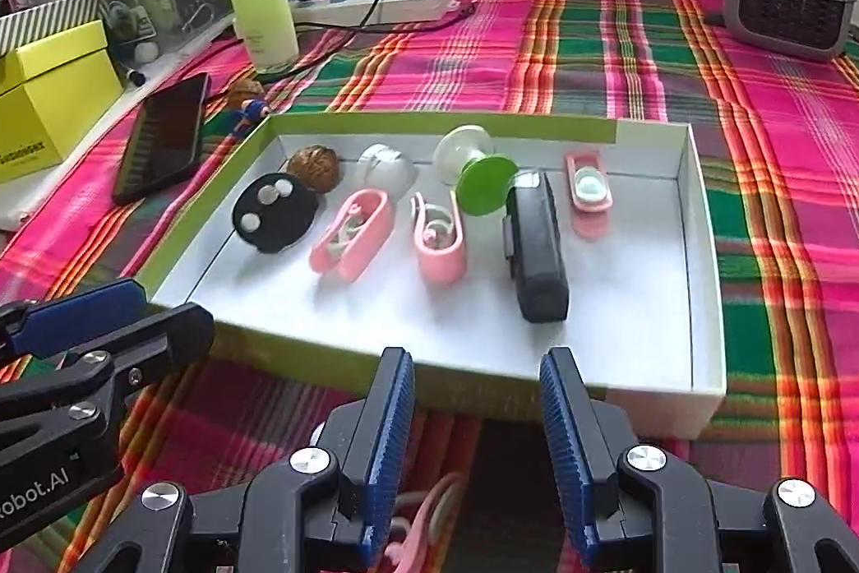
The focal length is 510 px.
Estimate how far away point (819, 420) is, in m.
0.152
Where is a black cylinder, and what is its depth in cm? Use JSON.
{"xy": [538, 253], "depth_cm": 19.4}
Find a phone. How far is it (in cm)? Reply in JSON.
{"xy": [168, 146], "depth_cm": 33.4}
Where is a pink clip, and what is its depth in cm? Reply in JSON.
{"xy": [410, 541], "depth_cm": 13.3}
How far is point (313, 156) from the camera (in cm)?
26.5
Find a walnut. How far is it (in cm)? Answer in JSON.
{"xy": [316, 167], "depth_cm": 26.4}
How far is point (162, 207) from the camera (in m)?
0.296
